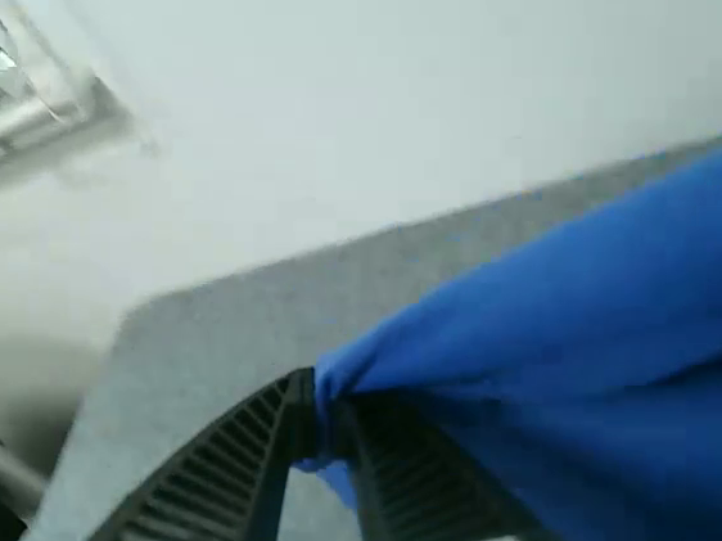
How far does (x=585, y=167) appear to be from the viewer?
1.869ft

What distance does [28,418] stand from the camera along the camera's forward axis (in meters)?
1.003

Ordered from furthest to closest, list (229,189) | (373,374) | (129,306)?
1. (129,306)
2. (229,189)
3. (373,374)

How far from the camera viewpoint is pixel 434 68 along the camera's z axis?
535 millimetres

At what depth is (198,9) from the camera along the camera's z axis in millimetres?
507

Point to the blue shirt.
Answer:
(563, 347)

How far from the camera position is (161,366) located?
2.066ft

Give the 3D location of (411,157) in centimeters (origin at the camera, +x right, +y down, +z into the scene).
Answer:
(5.2, -11.5, 59.6)

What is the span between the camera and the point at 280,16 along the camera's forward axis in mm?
508

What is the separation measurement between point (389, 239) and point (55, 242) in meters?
0.413

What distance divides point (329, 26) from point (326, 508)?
39.7cm

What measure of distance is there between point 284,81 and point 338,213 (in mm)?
158

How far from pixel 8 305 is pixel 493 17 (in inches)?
28.18

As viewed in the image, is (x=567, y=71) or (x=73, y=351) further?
(x=73, y=351)

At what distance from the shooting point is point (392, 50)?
52.5cm

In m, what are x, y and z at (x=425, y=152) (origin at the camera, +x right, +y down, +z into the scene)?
(0.066, -0.120, 0.591)

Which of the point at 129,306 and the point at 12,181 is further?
the point at 129,306

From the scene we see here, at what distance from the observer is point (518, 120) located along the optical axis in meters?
0.562
